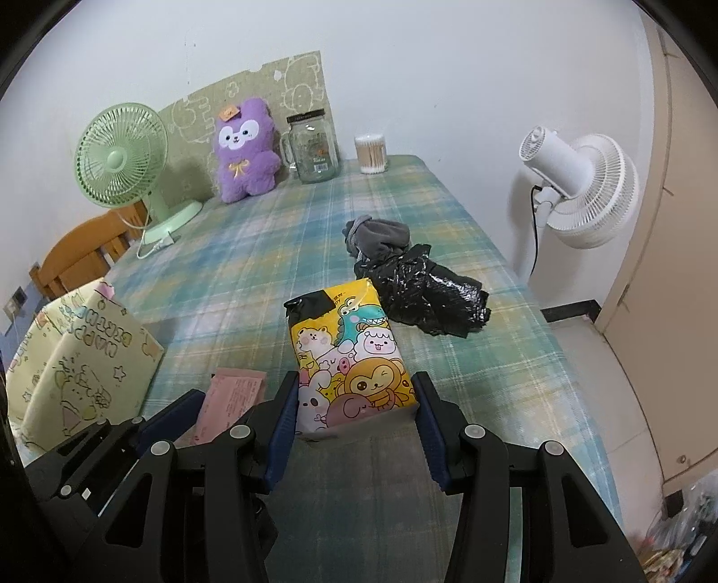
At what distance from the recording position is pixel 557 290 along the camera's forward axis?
34.66 inches

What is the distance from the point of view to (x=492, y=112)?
46.3 cm

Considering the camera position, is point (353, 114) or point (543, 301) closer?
point (353, 114)

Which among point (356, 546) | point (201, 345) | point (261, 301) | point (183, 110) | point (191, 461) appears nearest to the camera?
point (191, 461)

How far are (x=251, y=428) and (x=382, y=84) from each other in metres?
0.631

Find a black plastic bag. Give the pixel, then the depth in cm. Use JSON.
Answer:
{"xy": [426, 295], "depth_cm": 18.1}

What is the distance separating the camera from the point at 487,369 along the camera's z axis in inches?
6.42

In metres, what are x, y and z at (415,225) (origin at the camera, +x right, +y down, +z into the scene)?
(0.068, -0.096, 0.305)

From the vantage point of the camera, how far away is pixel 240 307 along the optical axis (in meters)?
0.250

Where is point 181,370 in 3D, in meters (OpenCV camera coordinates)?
(-0.154, 0.054, 0.204)

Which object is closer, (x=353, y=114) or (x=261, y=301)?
(x=261, y=301)

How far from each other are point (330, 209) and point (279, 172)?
0.805ft

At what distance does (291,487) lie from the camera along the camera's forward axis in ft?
0.426

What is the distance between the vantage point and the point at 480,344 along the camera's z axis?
0.177m

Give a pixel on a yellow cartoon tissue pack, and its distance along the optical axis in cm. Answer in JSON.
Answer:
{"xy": [348, 354], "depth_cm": 11.4}

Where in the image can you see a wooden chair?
[85,255]

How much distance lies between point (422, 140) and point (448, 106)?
108 mm

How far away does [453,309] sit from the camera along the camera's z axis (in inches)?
6.92

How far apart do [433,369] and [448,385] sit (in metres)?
0.015

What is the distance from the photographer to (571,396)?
13.2 centimetres

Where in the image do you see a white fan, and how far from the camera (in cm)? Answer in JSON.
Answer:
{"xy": [579, 189], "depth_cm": 38.9}

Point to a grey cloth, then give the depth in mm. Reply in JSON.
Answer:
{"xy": [377, 236], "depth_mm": 233}
